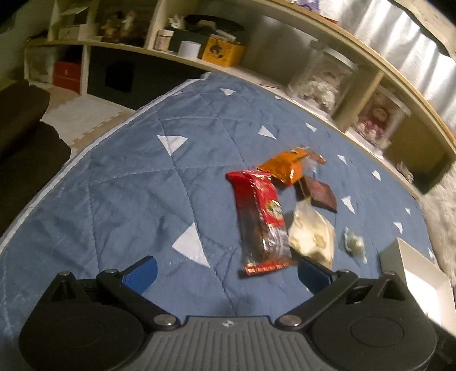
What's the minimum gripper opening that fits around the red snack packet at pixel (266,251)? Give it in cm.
I'd estimate 4.8cm.
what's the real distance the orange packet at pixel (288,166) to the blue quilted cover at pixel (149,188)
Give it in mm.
roughly 186mm
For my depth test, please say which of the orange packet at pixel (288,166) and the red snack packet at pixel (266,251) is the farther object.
That's the orange packet.
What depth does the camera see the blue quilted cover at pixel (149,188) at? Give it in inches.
The camera is 8.1in from the blue quilted cover at pixel (149,188).
